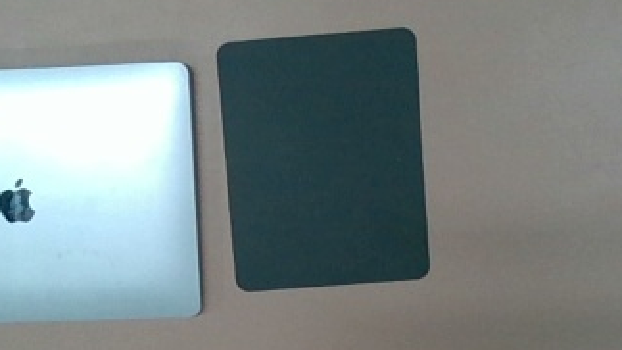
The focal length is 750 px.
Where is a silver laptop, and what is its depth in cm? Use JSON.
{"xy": [10, 197], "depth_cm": 62.4}
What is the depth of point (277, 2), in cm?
60.9
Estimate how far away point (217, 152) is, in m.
0.624
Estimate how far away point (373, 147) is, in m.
0.620
